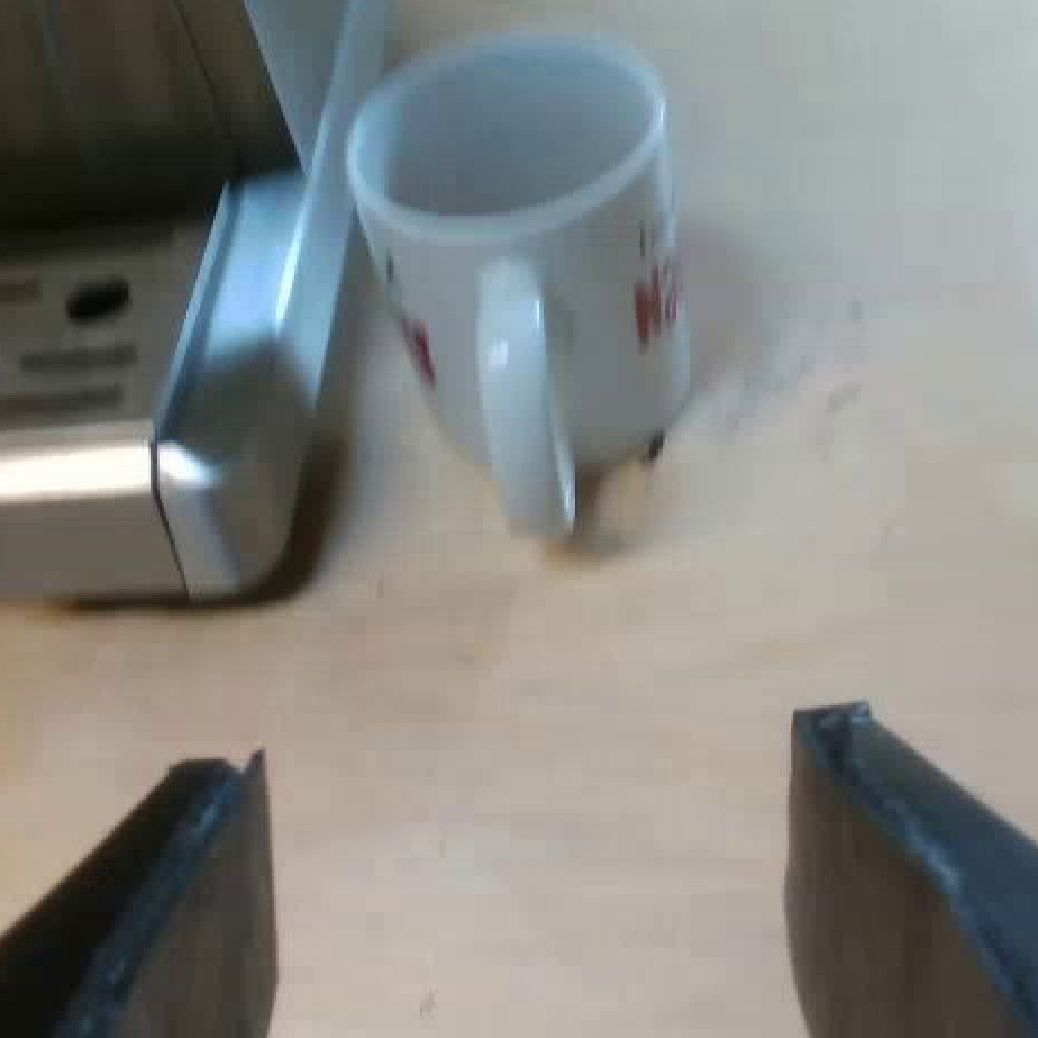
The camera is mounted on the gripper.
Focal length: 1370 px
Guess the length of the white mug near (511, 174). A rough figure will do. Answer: roughly 138 millimeters
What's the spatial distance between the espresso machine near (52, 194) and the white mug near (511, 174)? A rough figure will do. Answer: roughly 145 millimeters
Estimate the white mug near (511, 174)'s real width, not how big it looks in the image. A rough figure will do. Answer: roughly 76 millimeters
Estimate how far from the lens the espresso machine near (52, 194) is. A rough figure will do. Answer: roughly 427 millimeters
